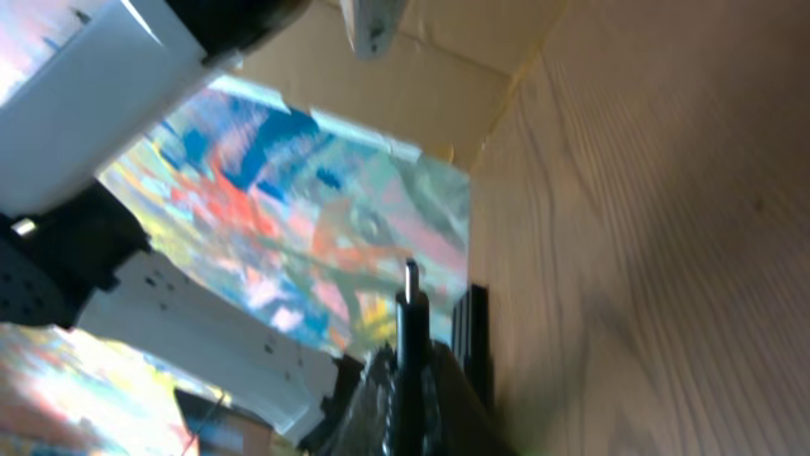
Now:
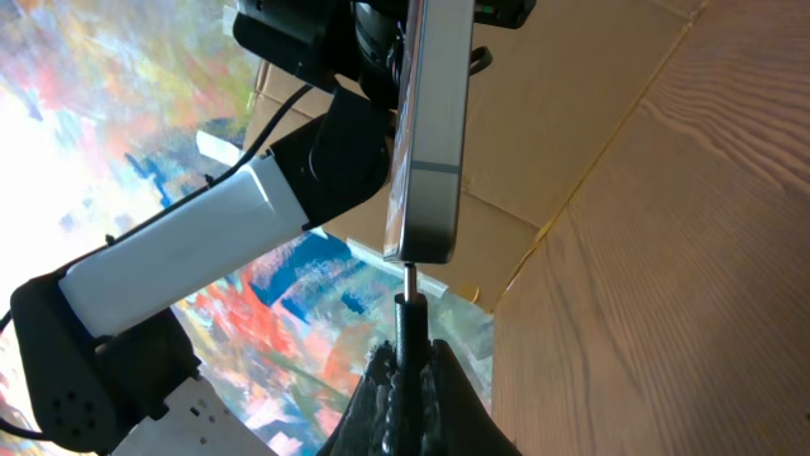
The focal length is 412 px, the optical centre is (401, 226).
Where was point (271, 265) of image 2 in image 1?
[238, 149]
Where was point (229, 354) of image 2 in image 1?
[217, 243]
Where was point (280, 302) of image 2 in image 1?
[255, 186]
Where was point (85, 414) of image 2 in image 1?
[28, 288]
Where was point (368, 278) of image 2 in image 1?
[340, 151]
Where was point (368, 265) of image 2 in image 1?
[338, 137]
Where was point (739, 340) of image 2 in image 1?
[699, 144]
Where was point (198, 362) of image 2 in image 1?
[147, 237]
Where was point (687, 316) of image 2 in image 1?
[651, 132]
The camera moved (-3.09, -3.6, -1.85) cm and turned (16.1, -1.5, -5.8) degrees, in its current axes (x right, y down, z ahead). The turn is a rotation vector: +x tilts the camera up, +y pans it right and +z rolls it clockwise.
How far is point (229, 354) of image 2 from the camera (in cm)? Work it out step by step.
In image 1: (217, 243)
Lens distortion: small
Without the rotation = (217, 243) rotated by (-16.1, 1.5, 5.8) degrees = (215, 343)
Parallax in x = 215 - 229 = -14 px
Pixels from centre = 215 - 401 = -186 px
Depth = (focal length * move right - pixels from centre * move ahead) / parallax = (412 * (-3.09) - (-186) * (-1.85)) / (-14) = (-1273.08 - 344.1) / (-14) = -1617.18 / (-14) = 115.5 cm
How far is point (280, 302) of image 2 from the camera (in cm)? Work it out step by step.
In image 1: (255, 186)
Lens distortion: small
Without the rotation = (255, 186) rotated by (-16.1, 1.5, 5.8) degrees = (265, 288)
Parallax in x = 265 - 280 = -15 px
Pixels from centre = 265 - 401 = -136 px
Depth = (focal length * move right - pixels from centre * move ahead) / parallax = (412 * (-3.09) - (-136) * (-1.85)) / (-15) = (-1273.08 - 251.6) / (-15) = -1524.68 / (-15) = 101.6 cm
